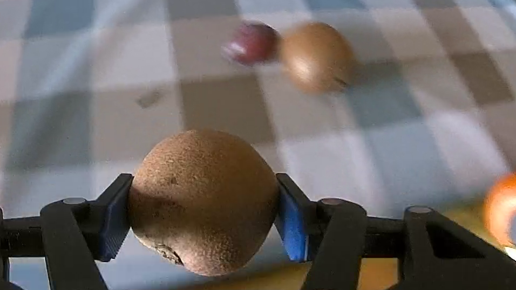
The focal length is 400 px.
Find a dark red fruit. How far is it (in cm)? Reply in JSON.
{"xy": [252, 45], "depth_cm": 29.7}
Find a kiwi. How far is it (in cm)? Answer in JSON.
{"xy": [204, 193], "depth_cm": 12.0}
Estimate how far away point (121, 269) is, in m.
0.22
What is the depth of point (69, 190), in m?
0.25
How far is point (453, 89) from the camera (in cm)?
31.2
